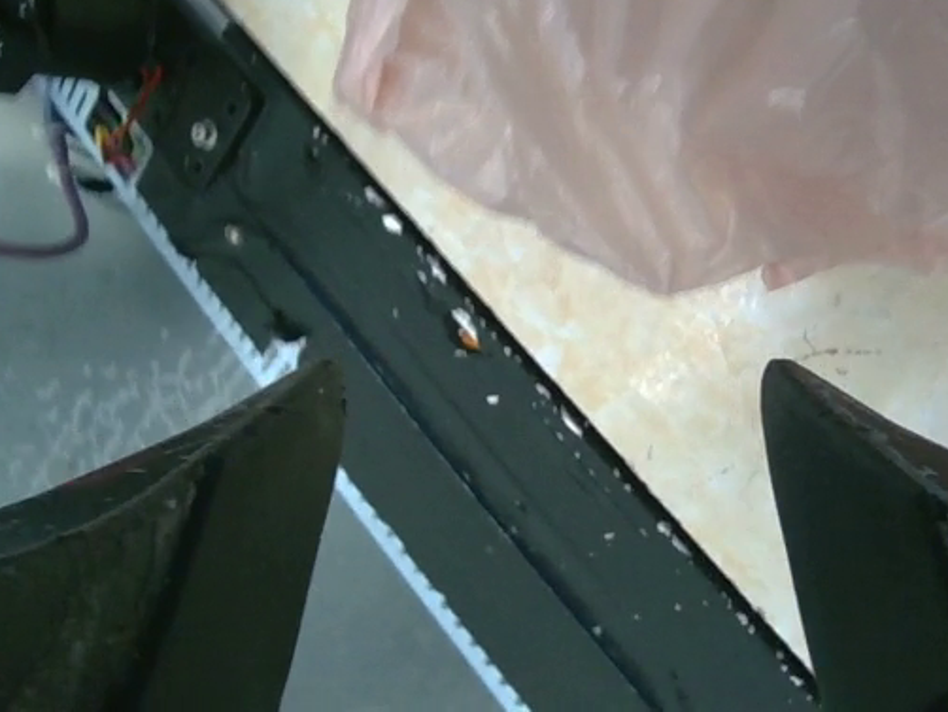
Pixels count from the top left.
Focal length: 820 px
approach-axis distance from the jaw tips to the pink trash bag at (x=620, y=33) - 8.3 centimeters
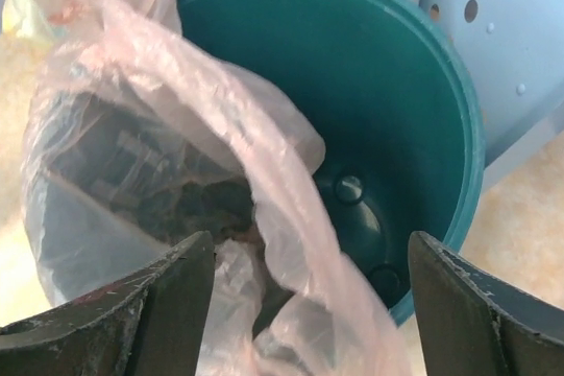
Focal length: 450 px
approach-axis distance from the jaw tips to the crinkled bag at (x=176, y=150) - 11.4 centimeters
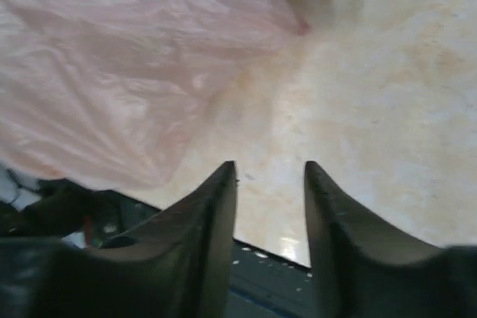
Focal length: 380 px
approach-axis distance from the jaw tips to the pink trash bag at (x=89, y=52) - 14.3 centimeters
